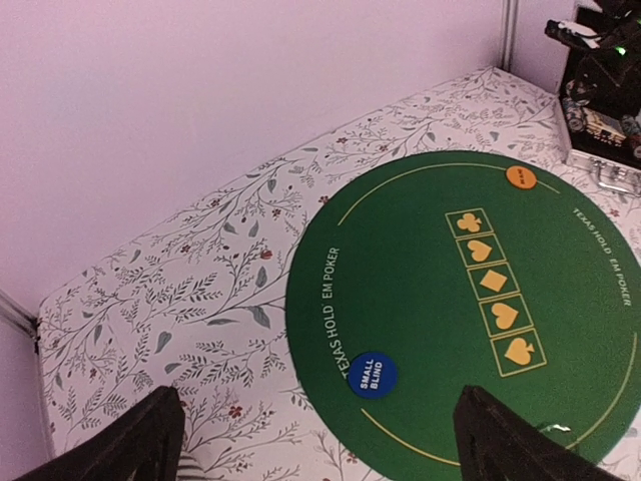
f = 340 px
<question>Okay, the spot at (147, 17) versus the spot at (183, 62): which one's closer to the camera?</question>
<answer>The spot at (147, 17)</answer>
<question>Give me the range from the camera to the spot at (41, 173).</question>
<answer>13.8 inches</answer>
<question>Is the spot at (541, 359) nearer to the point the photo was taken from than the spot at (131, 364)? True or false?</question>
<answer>True</answer>
